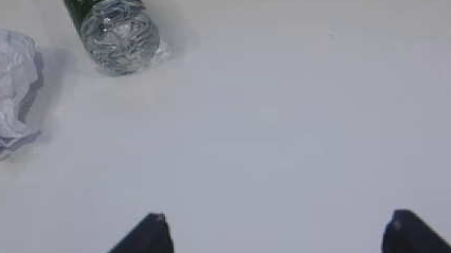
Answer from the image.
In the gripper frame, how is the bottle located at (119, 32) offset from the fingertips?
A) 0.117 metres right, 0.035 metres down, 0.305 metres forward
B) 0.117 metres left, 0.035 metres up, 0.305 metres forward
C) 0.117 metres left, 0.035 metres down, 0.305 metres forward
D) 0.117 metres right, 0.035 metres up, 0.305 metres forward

C

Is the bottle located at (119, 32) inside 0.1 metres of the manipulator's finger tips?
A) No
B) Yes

A

